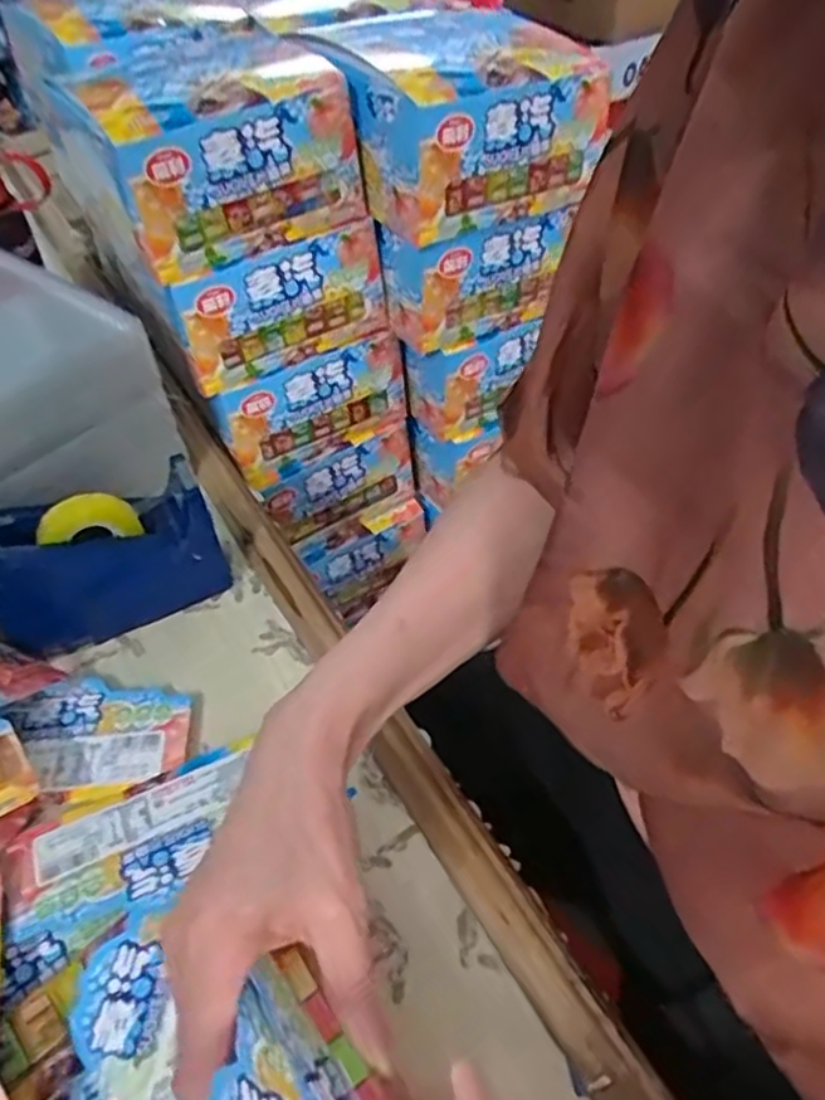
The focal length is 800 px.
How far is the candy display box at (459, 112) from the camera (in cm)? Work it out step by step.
Endpoints: (306, 36), (591, 174)
Actual size ≈ 21.7 cm
Apparent size = sqrt((591 - 306)^2 + (174 - 36)^2) = 317 px
Depth = focal length * actual size / apparent size = 800 * 21.7 / 317 = 54.8 cm
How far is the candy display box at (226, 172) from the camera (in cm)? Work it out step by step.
Endpoints: (71, 190), (347, 90)
Actual size ≈ 20.3 cm
Apparent size = sqrt((347 - 71)^2 + (190 - 90)^2) = 294 px
Depth = focal length * actual size / apparent size = 800 * 20.3 / 294 = 55.2 cm
